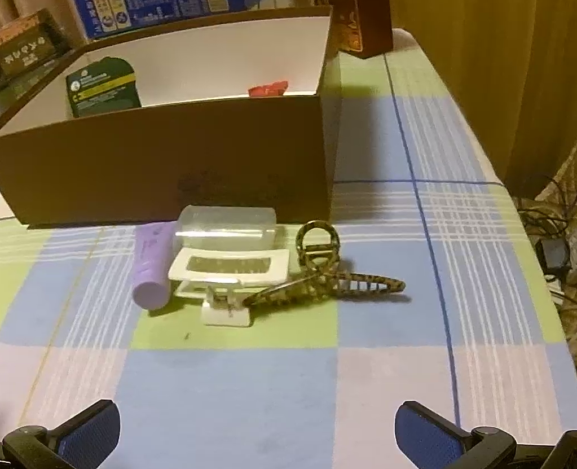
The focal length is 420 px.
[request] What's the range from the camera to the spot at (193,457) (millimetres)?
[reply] 216
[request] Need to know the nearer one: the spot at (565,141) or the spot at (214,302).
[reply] spot at (214,302)
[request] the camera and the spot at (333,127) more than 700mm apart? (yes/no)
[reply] no
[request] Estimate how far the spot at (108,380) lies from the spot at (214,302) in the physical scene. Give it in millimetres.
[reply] 94
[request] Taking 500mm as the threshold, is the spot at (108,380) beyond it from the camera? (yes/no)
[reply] no
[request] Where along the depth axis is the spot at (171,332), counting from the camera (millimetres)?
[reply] 285
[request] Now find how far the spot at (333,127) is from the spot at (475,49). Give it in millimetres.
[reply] 533
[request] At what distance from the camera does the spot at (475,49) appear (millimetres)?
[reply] 701
